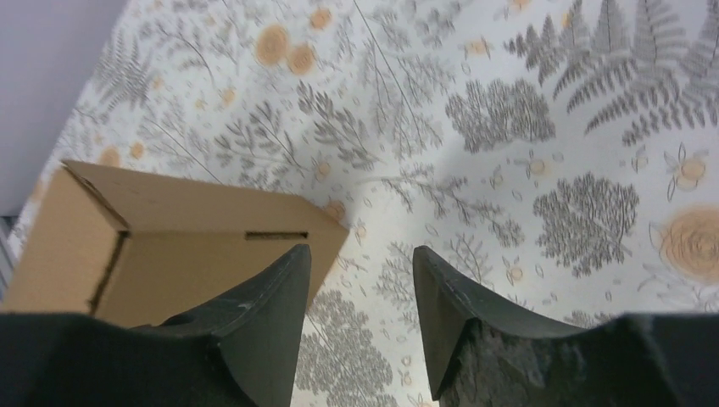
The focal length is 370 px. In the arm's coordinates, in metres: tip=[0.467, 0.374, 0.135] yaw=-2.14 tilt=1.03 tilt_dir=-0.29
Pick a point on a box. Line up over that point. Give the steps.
Box: at (146, 241)
Spot straight below the gripper: (437, 248)
Gap right in the picture: about -0.069 m
Gap up in the picture: about 0.004 m
Picture right, in the arm's axes = (cos(yaw), sin(yaw)) = (cos(-2.14), sin(-2.14)) = (-0.539, -0.842)
Picture up, in the arm's axes = (-sin(yaw), cos(yaw)) = (0.842, -0.539)
Move = gap right * picture right + gap up * picture up = -0.069 * (-0.539, -0.842) + 0.004 * (0.842, -0.539) = (0.041, 0.056) m
New position = tip + move = (0.467, 0.374) + (0.041, 0.056) = (0.508, 0.430) m
Distance to move = sqrt(0.041^2 + 0.056^2) = 0.069 m
Lined up to begin with (within 0.02 m)? 0.069 >= 0.02, so no
